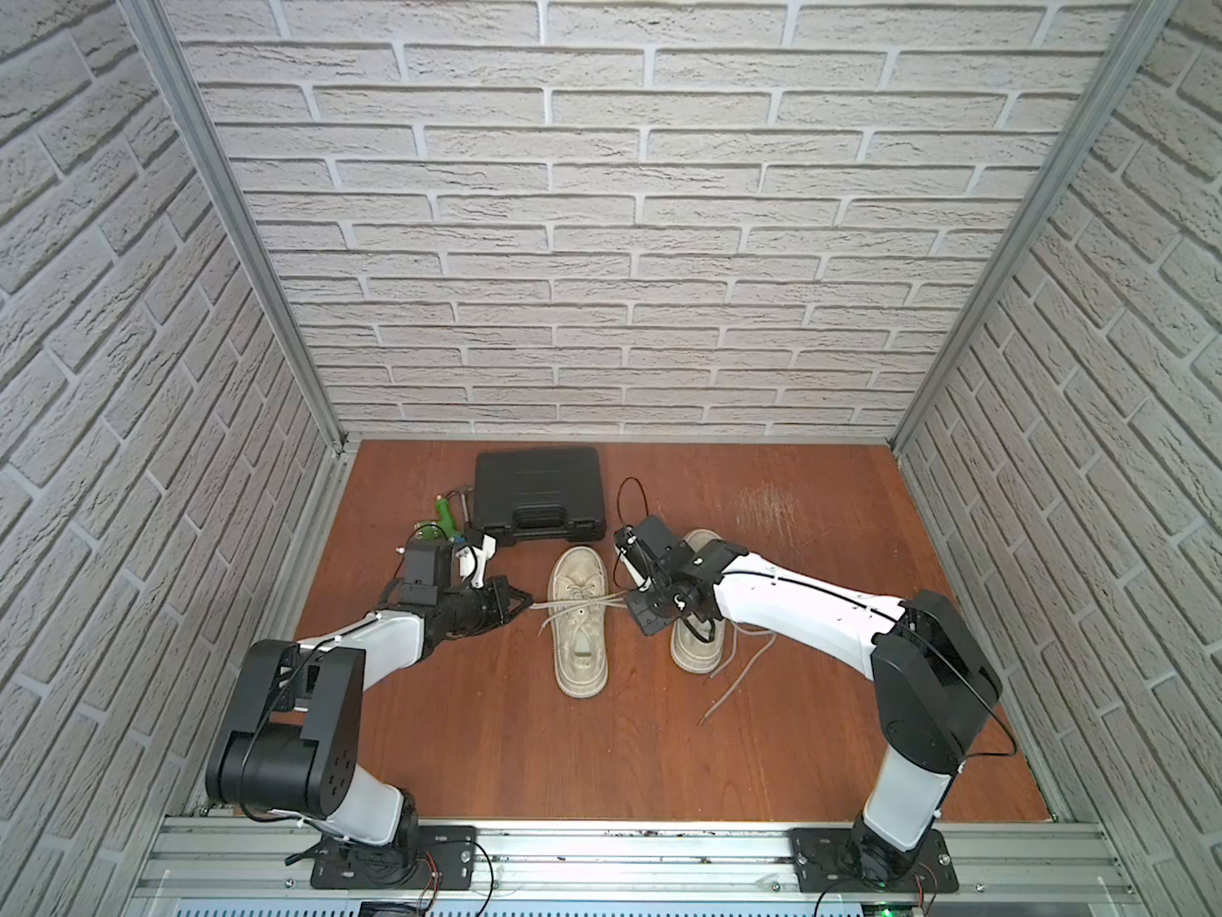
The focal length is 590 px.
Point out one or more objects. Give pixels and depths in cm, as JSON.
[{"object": "black plastic tool case", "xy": [554, 489], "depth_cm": 107.8}, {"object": "aluminium front rail frame", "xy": [1038, 901], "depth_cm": 74.1}]
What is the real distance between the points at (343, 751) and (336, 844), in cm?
25.5
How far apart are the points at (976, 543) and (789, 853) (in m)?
0.62
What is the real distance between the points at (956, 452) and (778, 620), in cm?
73.7
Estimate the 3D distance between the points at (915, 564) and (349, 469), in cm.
108.4
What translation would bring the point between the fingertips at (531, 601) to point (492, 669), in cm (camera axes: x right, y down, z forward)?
-6.1, 10.7, 0.1
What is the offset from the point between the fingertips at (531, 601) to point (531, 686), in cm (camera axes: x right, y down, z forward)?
0.2, 12.7, -1.6
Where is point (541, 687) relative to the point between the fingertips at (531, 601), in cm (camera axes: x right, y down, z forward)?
1.8, 12.8, -2.1
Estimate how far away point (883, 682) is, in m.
0.48
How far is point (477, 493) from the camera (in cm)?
109.0
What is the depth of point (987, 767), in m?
0.83
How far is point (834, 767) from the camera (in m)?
0.84
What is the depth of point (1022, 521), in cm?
92.1
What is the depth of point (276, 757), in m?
0.45
